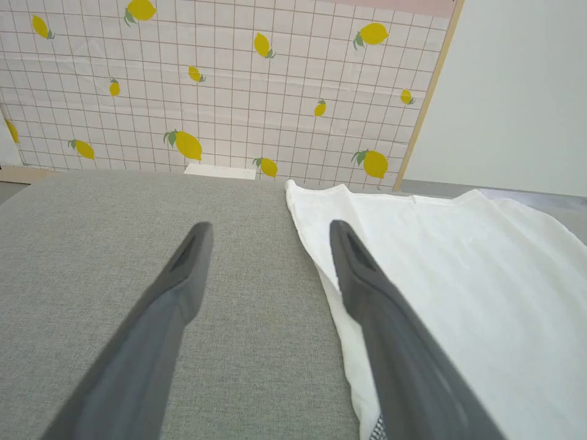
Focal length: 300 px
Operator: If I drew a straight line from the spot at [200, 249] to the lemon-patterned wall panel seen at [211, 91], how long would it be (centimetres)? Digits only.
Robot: 84
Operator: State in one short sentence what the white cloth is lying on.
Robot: The white cloth is lying on the grey surface.
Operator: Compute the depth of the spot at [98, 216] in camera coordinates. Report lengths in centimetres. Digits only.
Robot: 33
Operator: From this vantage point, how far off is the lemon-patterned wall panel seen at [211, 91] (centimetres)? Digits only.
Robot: 82
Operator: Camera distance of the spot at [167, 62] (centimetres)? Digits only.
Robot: 76
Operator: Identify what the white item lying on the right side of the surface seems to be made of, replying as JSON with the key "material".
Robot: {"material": "fabric"}
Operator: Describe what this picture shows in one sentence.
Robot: Two grey gripper fingers reach over a grey, textured surface with a white cloth spread on the right, in front of a gridded white panel decorated with yellow lemons.
